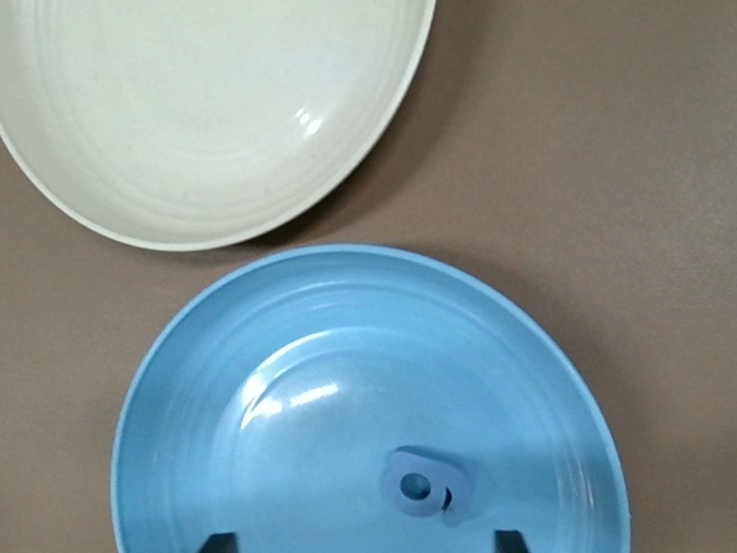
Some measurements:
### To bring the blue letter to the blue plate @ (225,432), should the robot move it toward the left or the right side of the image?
left

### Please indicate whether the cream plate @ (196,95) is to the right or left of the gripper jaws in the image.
left

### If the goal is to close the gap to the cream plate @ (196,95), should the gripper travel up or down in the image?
up

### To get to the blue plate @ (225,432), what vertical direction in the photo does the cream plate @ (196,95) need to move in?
down

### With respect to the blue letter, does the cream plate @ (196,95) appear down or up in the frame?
up

